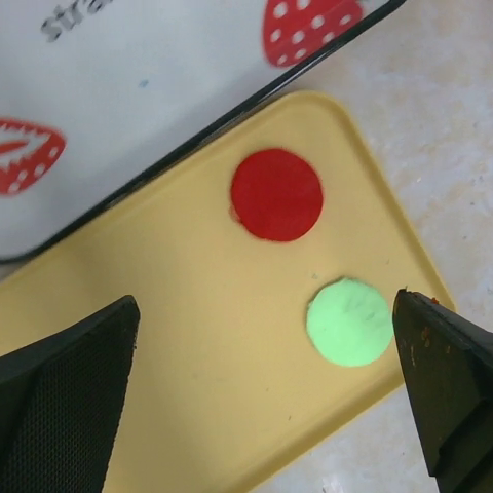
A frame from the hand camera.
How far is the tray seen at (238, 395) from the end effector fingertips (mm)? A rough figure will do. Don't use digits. One hundred ninety-three millimetres.
